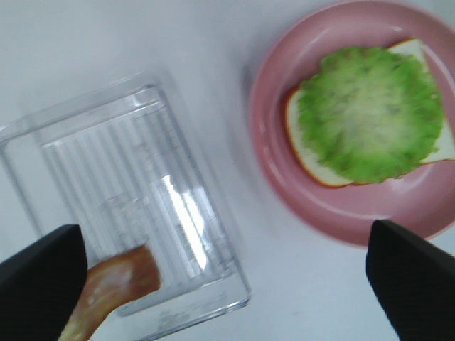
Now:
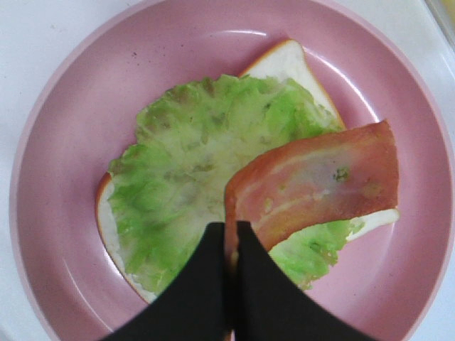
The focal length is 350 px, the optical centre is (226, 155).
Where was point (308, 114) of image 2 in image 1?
[419, 76]
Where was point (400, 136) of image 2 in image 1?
out of view
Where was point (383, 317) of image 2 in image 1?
[435, 215]
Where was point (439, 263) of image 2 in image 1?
out of view
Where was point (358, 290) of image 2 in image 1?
[421, 199]
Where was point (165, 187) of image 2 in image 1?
[329, 100]
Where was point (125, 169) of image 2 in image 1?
[309, 87]
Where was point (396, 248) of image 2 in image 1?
[452, 177]
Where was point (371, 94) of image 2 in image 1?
out of view
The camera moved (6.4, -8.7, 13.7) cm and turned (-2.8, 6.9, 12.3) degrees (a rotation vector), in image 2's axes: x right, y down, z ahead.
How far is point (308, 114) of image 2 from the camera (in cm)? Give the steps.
In image 1: (419, 76)
Lens distortion: small
Corrected for the turn = (419, 76) rotated by (2.8, -6.9, -12.3) degrees = (348, 29)
Parallax in y = 29 - 114 = -85 px
Pixels from centre = 29 - 155 = -126 px
Depth = (focal length * move down - pixels from centre * move ahead) / parallax = (350 * (-8.7) - (-126) * 13.7) / (-85) = (-3045 - (-1726.2)) / (-85) = -1318.8 / (-85) = 15.5 cm
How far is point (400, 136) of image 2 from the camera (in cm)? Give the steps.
In image 1: out of view, so can't triangulate
Depth by eye ~ 19.1 cm
